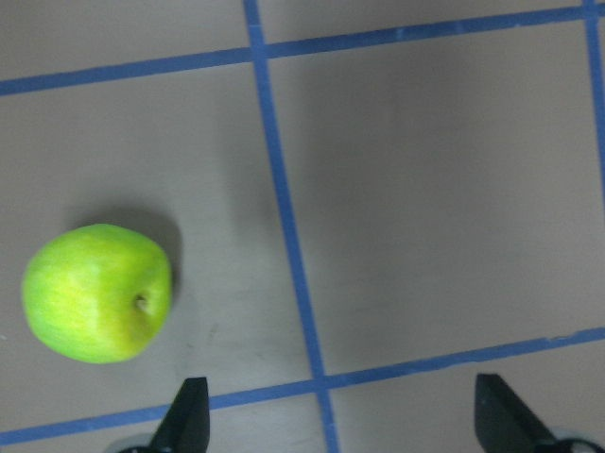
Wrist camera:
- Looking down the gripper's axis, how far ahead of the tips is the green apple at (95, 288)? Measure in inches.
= 2.7
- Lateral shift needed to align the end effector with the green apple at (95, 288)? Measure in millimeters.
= 122 to the left
